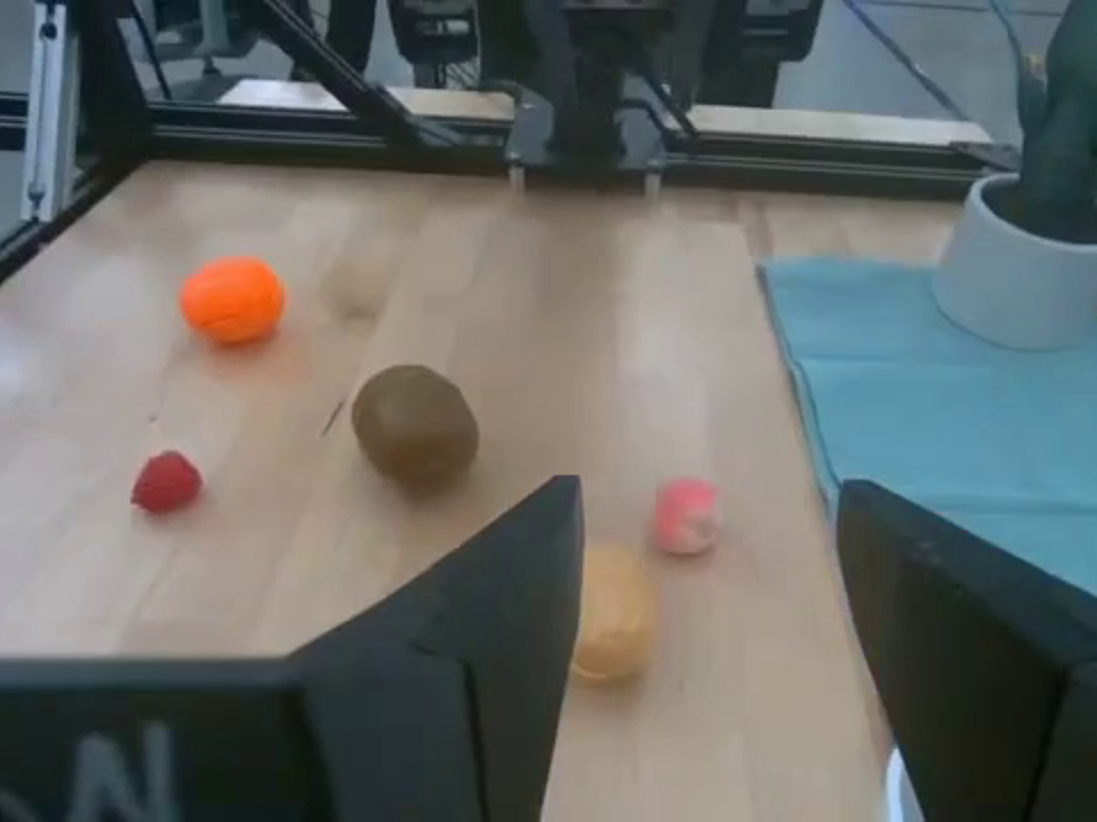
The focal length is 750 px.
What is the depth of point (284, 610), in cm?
29.6
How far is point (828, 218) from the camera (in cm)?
58.6
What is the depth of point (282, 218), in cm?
53.1
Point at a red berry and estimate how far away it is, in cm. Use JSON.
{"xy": [167, 487], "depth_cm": 32.2}
